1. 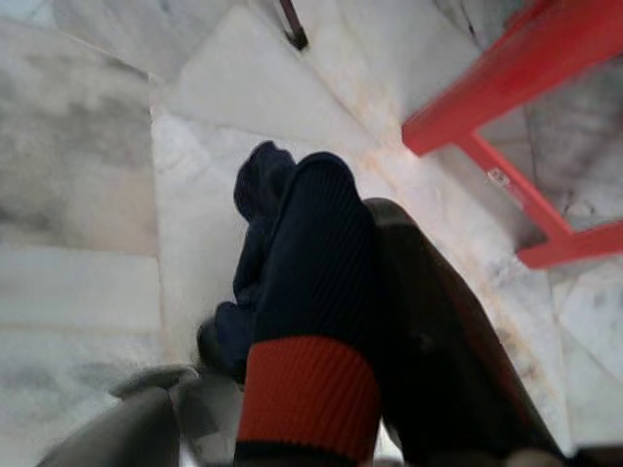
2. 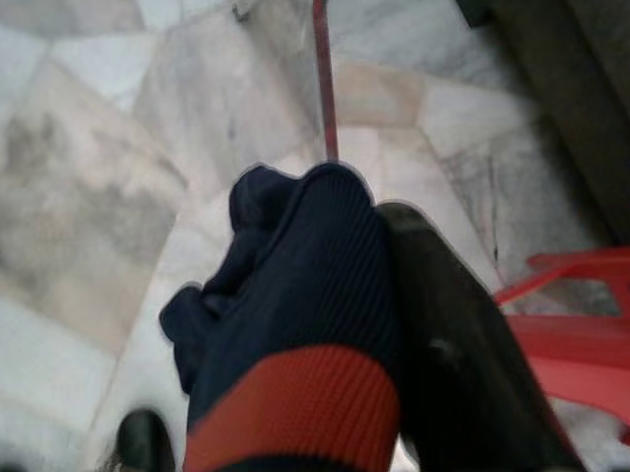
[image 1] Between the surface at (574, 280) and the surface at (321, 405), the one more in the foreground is the surface at (321, 405).
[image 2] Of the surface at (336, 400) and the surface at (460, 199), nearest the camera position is the surface at (336, 400).
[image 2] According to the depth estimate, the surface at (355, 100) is 783 mm from the camera.
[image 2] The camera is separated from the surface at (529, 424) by 68 mm.
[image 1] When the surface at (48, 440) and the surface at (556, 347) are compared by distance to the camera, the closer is the surface at (48, 440).
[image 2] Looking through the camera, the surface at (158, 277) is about 655 mm away.
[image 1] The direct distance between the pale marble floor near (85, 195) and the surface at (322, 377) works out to 649 mm.
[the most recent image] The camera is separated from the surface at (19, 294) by 619 mm.
